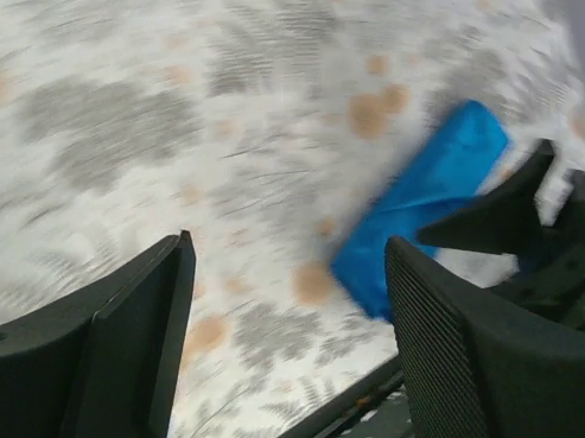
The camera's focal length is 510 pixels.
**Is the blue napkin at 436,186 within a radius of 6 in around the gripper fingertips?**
No.

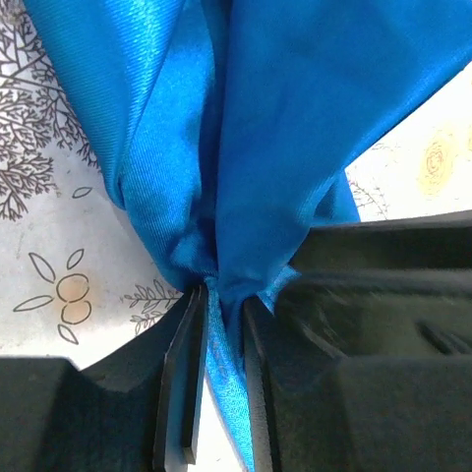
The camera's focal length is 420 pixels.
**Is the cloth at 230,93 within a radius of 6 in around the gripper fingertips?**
Yes.

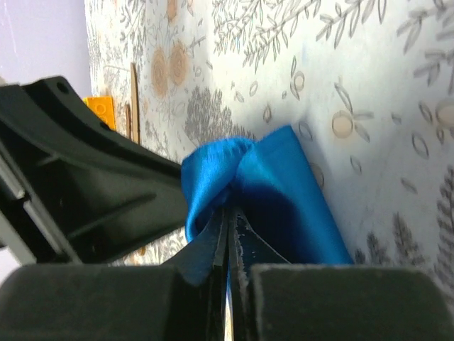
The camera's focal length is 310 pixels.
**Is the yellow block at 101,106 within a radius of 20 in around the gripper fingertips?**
Yes.

